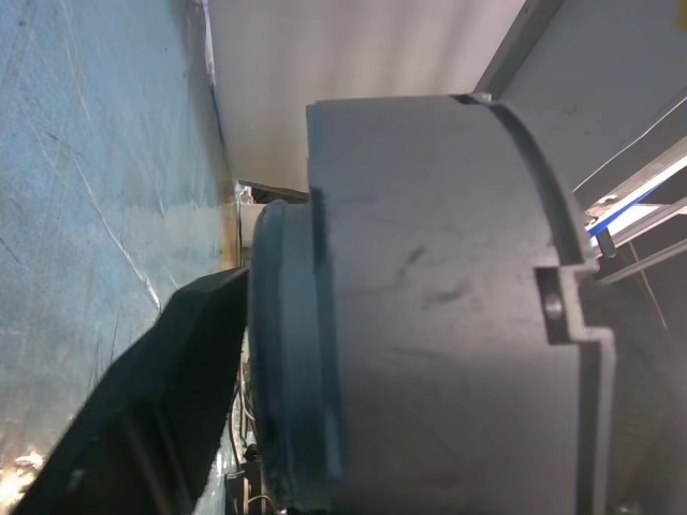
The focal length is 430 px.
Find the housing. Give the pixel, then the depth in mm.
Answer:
(429,300), 57 mm

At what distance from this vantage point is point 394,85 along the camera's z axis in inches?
27.21

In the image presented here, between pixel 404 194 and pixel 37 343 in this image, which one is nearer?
pixel 404 194

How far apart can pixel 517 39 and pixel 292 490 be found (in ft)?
1.948

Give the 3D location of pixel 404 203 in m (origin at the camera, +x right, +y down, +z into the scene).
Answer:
(0.009, -0.008, 0.063)

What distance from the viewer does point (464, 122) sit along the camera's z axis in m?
0.071

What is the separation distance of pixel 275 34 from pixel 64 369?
1.979 feet

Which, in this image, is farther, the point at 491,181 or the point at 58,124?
the point at 58,124

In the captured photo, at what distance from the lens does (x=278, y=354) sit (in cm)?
6.5

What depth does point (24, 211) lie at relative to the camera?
0.135 meters

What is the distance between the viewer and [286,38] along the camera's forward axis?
633mm

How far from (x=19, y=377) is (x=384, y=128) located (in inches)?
5.32

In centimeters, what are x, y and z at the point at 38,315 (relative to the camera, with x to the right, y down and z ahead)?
(-10.2, 1.9, 14.0)

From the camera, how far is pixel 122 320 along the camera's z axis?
22.5 centimetres

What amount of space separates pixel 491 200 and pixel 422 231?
12mm

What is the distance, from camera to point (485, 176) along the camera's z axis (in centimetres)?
6.5

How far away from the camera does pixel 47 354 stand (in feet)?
0.477
